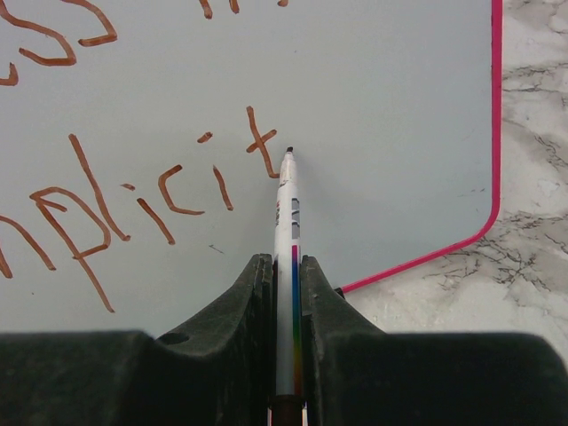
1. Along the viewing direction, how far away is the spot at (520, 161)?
About 30.8 centimeters
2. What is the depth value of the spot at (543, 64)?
About 33.7 centimeters
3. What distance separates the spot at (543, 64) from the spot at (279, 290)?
About 35.7 centimeters
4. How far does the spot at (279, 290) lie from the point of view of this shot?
About 12.5 centimeters
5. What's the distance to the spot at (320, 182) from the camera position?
About 21.6 centimeters
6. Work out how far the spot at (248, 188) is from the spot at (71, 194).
About 8.8 centimeters
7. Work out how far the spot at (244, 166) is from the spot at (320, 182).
About 4.4 centimeters
